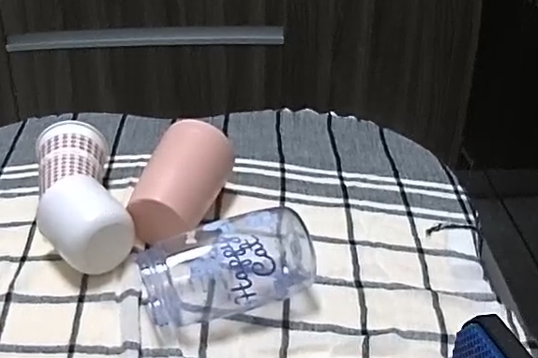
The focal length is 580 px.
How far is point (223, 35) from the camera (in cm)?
115.7
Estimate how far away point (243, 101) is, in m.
1.23
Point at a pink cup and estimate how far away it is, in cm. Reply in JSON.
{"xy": [186, 173], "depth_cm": 49.6}
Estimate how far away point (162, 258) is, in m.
0.40
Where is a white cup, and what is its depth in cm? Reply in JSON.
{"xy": [82, 220], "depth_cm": 44.8}
